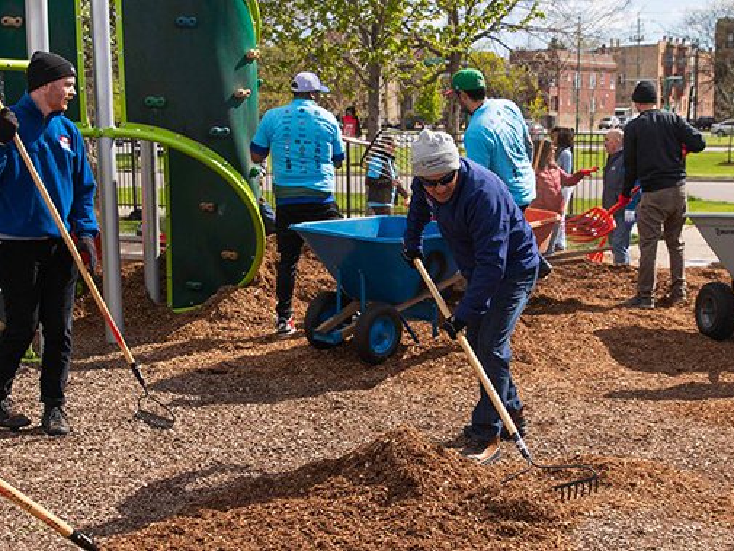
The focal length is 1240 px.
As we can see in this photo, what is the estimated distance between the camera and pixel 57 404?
5.79 metres

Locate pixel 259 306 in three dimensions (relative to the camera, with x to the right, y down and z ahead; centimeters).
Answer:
(-73, 21, 853)

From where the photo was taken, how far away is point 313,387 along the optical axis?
6.79m

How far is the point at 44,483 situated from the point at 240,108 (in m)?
4.17

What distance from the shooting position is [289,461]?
17.7 ft

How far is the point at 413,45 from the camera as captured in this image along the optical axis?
15.3 m

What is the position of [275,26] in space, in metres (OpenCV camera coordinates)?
(-1.12, -3.05, 15.32)

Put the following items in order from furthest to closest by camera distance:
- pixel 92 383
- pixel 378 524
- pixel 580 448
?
1. pixel 92 383
2. pixel 580 448
3. pixel 378 524

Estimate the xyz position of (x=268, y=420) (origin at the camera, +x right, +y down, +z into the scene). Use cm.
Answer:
(-48, 71, 607)

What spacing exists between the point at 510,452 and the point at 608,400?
1.12 meters

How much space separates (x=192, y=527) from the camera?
437 centimetres

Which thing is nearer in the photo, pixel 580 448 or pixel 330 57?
pixel 580 448

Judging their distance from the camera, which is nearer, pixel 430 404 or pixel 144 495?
pixel 144 495

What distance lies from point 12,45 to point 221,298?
2105 mm

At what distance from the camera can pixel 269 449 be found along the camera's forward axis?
5566mm

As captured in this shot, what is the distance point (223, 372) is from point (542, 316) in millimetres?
2524

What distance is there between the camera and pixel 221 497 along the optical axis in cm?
477

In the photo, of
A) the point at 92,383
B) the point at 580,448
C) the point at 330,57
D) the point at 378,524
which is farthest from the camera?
the point at 330,57

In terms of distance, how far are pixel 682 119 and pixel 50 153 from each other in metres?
4.71

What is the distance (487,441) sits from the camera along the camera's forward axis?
18.0 feet

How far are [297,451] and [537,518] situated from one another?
149cm

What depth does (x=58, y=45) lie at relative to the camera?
331 inches

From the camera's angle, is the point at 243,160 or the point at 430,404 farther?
the point at 243,160
